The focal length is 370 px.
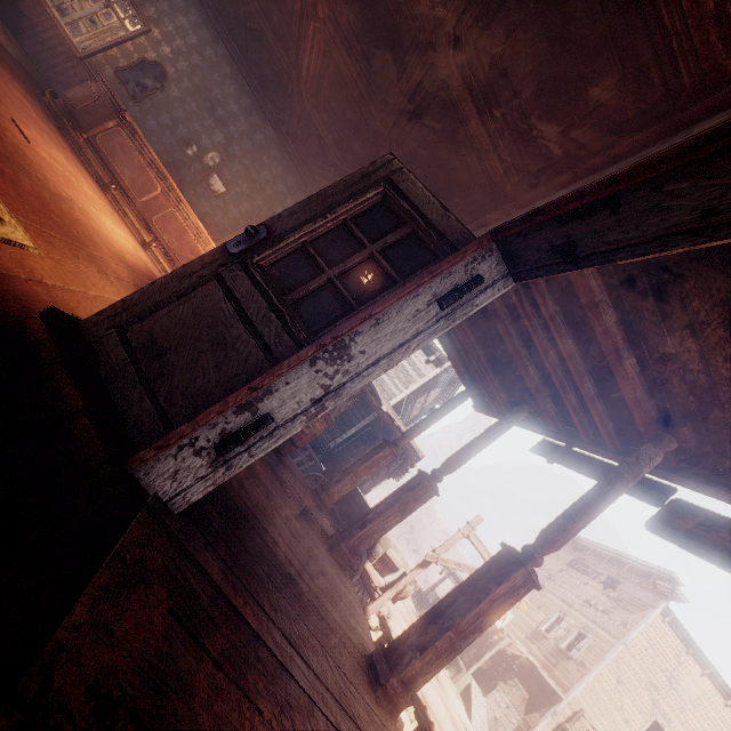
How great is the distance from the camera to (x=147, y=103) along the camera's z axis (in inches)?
323

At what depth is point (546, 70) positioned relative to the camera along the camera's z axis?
3.03 metres

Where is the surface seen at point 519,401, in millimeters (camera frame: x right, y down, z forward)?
(2683, 628, 6383)

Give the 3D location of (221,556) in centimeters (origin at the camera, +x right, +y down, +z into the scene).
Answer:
(-75, 100, 191)

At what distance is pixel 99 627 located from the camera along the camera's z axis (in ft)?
3.40

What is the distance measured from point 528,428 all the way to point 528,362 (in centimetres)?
149

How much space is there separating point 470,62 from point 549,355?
3.35m

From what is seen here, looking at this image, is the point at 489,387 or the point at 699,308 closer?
the point at 699,308

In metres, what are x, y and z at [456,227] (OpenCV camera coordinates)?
(0.55, -0.83, 2.21)

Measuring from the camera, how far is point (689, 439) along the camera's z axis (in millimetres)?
3664

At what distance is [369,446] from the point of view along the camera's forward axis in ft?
44.0

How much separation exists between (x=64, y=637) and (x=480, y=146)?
4881mm

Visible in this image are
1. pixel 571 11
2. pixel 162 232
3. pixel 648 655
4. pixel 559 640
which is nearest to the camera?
pixel 571 11

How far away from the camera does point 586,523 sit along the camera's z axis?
11.3 feet

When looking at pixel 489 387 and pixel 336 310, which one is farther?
pixel 489 387

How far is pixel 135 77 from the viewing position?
809 cm

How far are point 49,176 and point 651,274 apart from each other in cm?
552

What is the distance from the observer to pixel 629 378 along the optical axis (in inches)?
148

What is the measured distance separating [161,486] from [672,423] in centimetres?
455

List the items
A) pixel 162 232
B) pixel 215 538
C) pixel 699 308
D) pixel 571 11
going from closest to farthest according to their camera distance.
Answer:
pixel 215 538 → pixel 571 11 → pixel 699 308 → pixel 162 232

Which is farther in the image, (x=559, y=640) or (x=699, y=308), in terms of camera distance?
(x=559, y=640)

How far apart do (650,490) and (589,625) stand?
22956 millimetres

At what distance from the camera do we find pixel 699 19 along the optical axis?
2150mm
